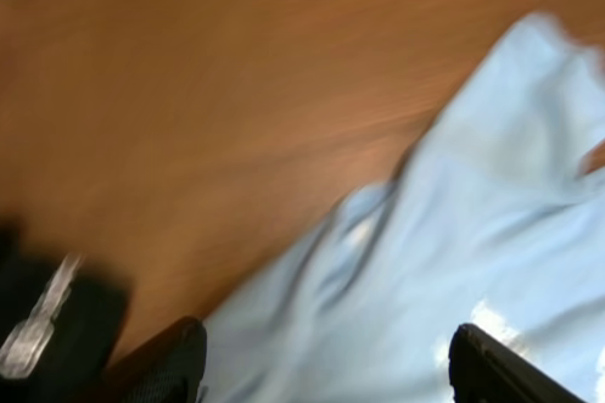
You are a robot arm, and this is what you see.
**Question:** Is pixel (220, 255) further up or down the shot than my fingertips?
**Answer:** up

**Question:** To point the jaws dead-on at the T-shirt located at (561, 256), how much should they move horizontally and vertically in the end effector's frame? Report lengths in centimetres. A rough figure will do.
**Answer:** 15 cm right and 7 cm down

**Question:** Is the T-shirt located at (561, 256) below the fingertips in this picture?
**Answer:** no

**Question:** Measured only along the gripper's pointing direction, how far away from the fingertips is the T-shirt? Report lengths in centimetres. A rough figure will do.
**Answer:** 14 cm

